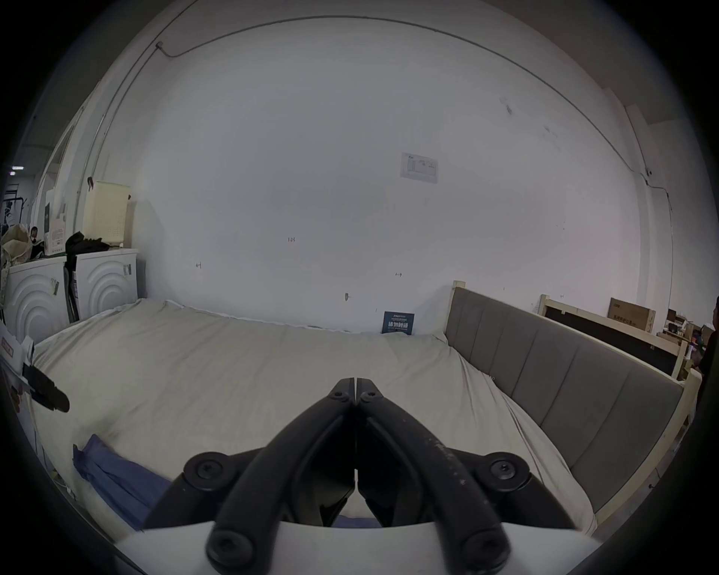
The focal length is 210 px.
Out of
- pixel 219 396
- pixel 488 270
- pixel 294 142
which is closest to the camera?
pixel 219 396

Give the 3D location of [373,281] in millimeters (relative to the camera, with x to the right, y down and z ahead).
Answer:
(78, -38, 1171)

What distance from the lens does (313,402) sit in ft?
1.720

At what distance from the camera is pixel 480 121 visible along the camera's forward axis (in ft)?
3.322

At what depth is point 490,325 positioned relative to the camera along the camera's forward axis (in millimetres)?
712

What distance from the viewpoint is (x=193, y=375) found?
1.626 ft

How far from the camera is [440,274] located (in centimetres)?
117.6

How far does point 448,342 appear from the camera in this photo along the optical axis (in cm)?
103.2

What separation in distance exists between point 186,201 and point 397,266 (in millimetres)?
1453

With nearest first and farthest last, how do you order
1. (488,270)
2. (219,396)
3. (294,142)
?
(219,396) → (294,142) → (488,270)

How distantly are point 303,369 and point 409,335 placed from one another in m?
0.659

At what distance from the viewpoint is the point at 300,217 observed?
1.101 m

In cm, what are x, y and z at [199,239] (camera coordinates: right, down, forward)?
(-103.0, -31.3, 109.0)

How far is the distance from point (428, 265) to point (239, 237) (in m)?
1.111

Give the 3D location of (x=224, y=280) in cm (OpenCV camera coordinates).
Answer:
(-82.8, -4.4, 113.5)

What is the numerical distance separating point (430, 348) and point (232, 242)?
4.055 ft

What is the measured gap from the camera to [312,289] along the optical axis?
116.4 cm

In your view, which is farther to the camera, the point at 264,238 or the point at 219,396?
the point at 264,238

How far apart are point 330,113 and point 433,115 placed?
0.654 metres

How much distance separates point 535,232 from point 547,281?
397 millimetres

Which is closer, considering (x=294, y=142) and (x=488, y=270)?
(x=294, y=142)

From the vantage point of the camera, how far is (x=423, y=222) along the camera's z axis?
1.129 meters

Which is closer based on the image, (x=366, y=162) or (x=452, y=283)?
(x=366, y=162)
